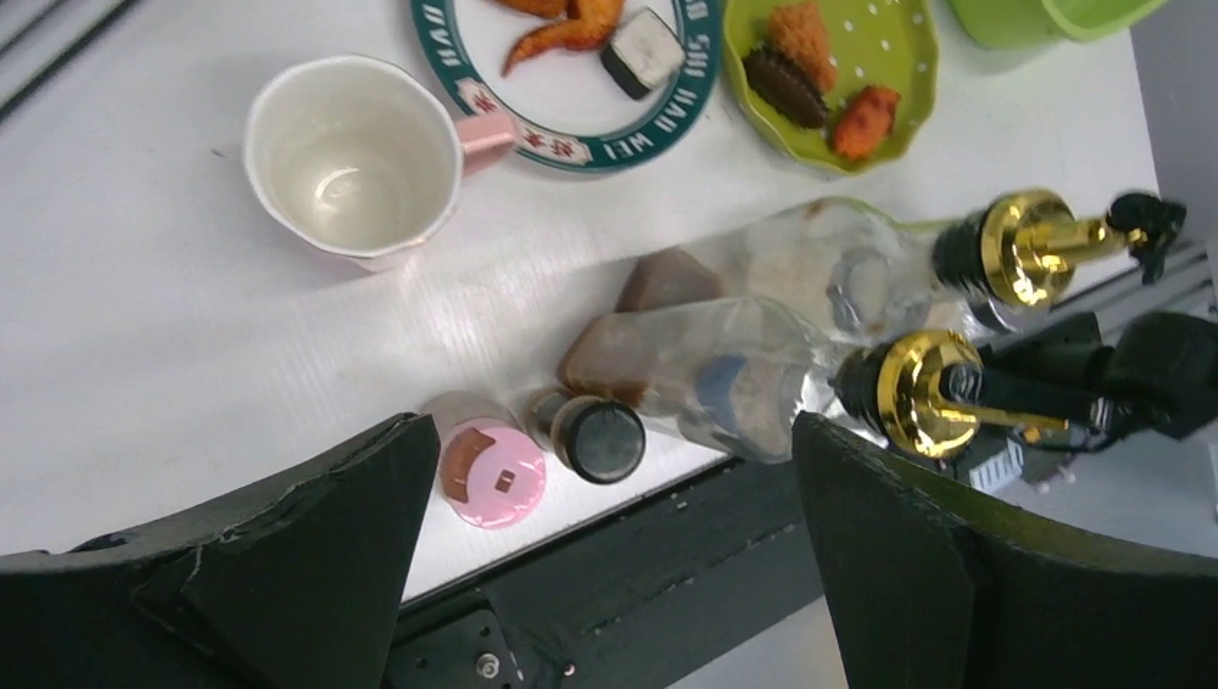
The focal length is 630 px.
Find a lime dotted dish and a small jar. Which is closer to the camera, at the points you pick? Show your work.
Lime dotted dish: at (869, 42), depth ≈ 48.0 cm
Small jar: at (585, 427), depth ≈ 29.8 cm
Compare the depths: 29.8 < 48.0
Closer: small jar
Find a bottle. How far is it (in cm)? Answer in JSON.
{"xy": [876, 279], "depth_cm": 22.7}
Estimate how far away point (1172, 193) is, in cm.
64.5
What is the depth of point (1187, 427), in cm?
44.0
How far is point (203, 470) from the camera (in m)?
0.329
